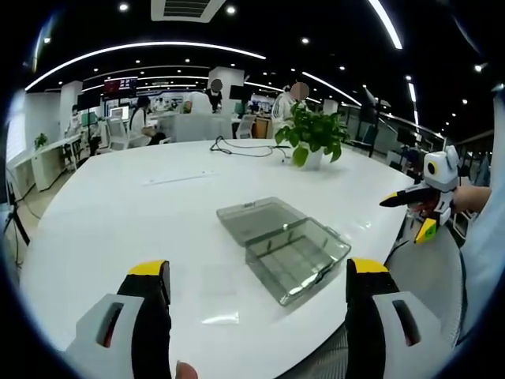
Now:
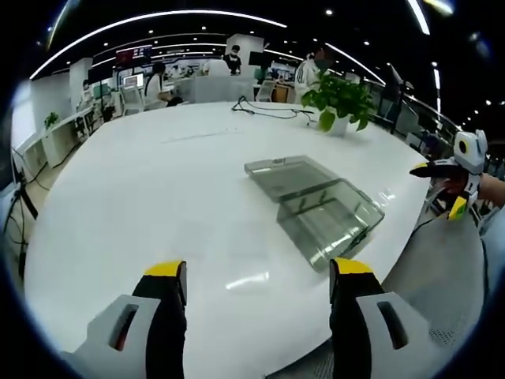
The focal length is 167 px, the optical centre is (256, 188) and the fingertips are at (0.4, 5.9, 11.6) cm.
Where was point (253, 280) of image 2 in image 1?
[224, 317]
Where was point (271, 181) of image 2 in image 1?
[240, 226]
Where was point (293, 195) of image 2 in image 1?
[260, 238]
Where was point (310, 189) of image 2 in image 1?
[276, 231]
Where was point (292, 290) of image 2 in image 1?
[260, 324]
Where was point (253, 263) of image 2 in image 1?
[224, 302]
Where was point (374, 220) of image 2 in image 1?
[341, 254]
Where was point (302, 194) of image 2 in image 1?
[268, 237]
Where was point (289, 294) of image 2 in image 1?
[257, 327]
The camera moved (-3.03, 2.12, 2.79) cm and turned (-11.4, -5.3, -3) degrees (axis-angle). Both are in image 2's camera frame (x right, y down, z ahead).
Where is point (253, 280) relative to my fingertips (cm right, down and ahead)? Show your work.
Same point in image 1: (224, 317)
Lens distortion: too large to triangulate
Estimated depth ≈ 17.8 cm
Right of the camera ≈ -0.4 cm
Down from the camera ≈ 11.1 cm
From the fingertips = (right, down, depth) - fingertips = (-0.4, 11.1, 17.8) - (0.4, 5.9, 11.6) = (-0.8, 5.2, 6.2) cm
Between the fingers? no
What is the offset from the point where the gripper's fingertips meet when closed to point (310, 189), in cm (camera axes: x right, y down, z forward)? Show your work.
Same point in image 1: (276, 231)
Lens distortion: too large to triangulate
Estimated depth ≈ 26.3 cm
Right of the camera ≈ 8.8 cm
Down from the camera ≈ 0.1 cm
From the fingertips = (right, down, depth) - fingertips = (8.8, 0.1, 26.3) - (0.4, 5.9, 11.6) = (8.4, -5.8, 14.7) cm
Between the fingers? no
